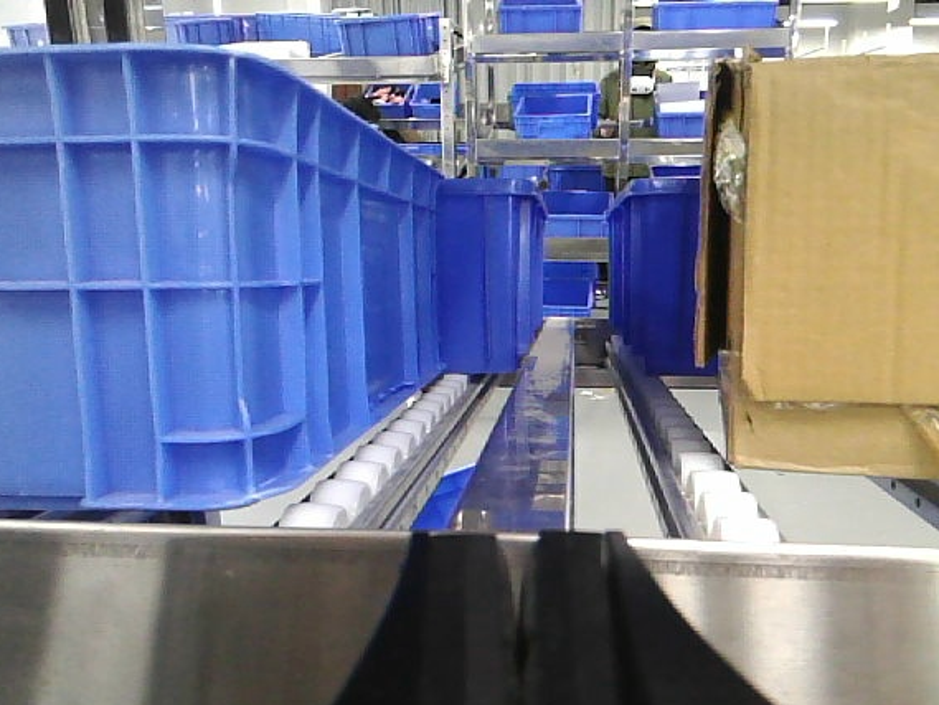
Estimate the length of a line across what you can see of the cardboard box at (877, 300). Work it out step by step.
True span ~ 19.1 cm
Endpoints: (877, 56), (877, 474)
Span in pixels = 474 - 56 = 418 px
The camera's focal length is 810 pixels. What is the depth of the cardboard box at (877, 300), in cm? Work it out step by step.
Distance from the camera = focal length * true span / span in pixels = 810 * 19.1 / 418 = 37.0 cm
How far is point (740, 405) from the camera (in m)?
0.395
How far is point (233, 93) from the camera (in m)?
0.276
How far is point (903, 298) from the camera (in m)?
0.367
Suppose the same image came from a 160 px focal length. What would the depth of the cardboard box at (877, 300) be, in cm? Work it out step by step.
Distance from the camera = focal length * true span / span in pixels = 160 * 19.1 / 418 = 7.3 cm
